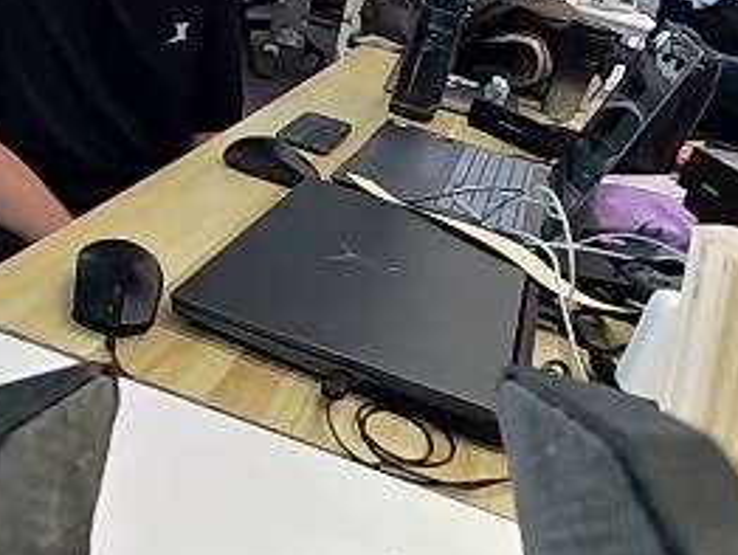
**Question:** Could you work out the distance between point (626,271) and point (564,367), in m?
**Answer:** approx. 0.228 m

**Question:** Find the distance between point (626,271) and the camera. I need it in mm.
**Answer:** approx. 880 mm

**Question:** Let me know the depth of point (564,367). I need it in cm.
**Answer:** approx. 69.0 cm

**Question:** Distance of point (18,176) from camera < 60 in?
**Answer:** yes

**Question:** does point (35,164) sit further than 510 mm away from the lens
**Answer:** yes

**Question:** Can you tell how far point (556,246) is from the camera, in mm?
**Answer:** approx. 886 mm

